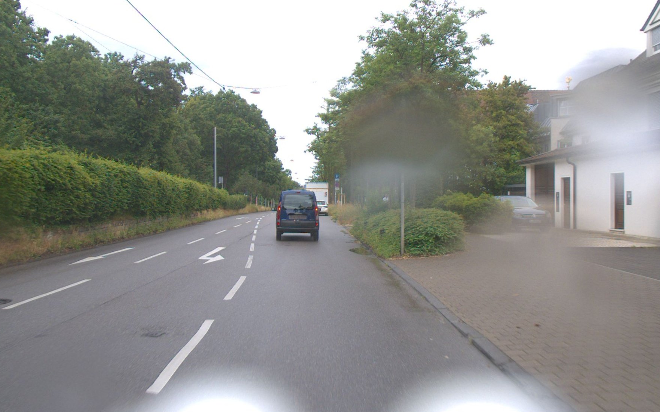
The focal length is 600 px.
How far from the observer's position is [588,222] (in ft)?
86.5

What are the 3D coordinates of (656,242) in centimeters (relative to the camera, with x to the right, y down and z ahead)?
(998, 105, 1831)

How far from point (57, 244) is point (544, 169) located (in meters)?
24.2

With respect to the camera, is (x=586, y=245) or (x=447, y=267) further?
(x=586, y=245)

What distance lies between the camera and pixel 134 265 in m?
14.0

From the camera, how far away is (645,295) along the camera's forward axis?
8.43 m

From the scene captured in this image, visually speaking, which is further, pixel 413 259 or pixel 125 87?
pixel 125 87

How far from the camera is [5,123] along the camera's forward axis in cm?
3053

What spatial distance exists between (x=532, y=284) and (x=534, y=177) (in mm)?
25046

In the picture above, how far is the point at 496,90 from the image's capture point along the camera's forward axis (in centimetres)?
4114

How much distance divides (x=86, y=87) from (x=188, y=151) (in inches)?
1003

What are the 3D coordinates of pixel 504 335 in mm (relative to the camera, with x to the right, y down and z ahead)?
(1874, 1326, 6470)

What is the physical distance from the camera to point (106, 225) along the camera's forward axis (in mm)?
22793

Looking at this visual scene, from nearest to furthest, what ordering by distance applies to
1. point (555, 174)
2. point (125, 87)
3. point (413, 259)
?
1. point (413, 259)
2. point (555, 174)
3. point (125, 87)

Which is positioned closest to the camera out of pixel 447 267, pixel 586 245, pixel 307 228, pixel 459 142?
pixel 447 267

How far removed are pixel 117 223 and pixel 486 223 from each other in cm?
1420

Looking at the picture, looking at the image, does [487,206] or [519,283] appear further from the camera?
[487,206]

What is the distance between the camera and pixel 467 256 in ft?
47.4

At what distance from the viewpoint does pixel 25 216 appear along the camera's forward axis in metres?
17.0

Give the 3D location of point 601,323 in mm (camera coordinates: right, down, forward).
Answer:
(3068, 1269, 6780)

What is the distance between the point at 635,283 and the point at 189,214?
31.9 meters

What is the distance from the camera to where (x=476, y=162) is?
127 ft

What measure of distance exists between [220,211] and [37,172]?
3360 centimetres
